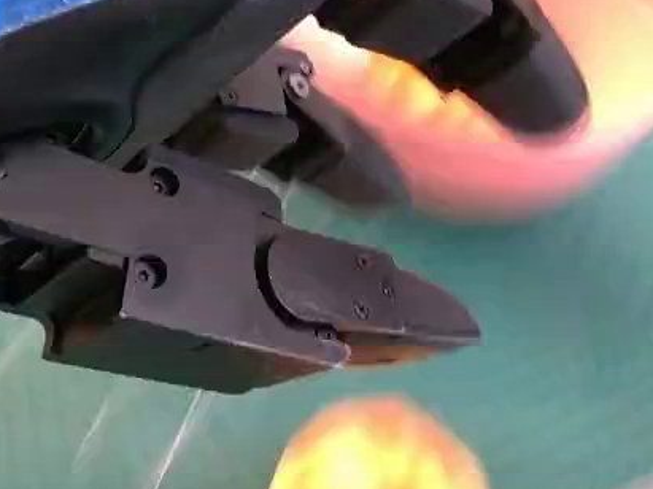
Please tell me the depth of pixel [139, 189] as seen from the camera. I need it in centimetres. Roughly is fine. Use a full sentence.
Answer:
Pixel [139, 189] lies at roughly 8 cm from the camera.
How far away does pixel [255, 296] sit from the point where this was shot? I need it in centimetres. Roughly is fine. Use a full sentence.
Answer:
Pixel [255, 296] lies at roughly 8 cm from the camera.
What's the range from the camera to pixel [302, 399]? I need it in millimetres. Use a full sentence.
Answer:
In this image, the depth of pixel [302, 399] is roughly 270 mm.
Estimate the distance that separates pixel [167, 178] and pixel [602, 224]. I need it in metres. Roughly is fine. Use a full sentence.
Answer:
The segment joining pixel [167, 178] and pixel [602, 224] has a length of 0.30 m.
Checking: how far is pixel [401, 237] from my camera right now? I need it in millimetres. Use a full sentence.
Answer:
From where the picture was taken, pixel [401, 237] is about 322 mm away.
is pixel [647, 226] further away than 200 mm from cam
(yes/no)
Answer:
yes
